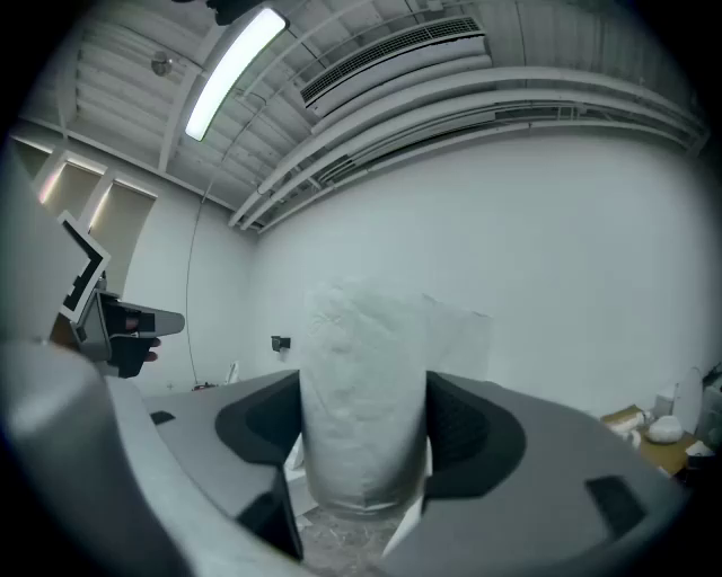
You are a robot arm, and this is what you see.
Q: Pixel (297,179) — depth? (Unit: cm) Answer in a sentence.
A: Pixel (297,179) lies at roughly 140 centimeters from the camera.
Q: What's the z-distance of the new paper roll at pixel (367,393) from the camera? (Unit: cm) Answer in a sentence.
A: Along the camera's viewing axis, the new paper roll at pixel (367,393) is 7 centimeters out.
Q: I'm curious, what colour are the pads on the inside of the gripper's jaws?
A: The pads are black.
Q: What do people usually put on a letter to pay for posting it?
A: A postage stamp
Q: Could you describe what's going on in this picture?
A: A gripper with grey jaws and black pads is holding a white, wrinkled, roughly cylindrical object in a room with plain walls. Pipes, a vent and a bright light run along the ceiling, and another gripper-like device is visible on the left. Some items sit on a brown surface at the right.
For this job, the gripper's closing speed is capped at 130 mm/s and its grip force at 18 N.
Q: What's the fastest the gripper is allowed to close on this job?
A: 130 mm/s
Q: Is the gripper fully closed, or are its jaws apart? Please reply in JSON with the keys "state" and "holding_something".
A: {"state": "open", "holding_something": true}
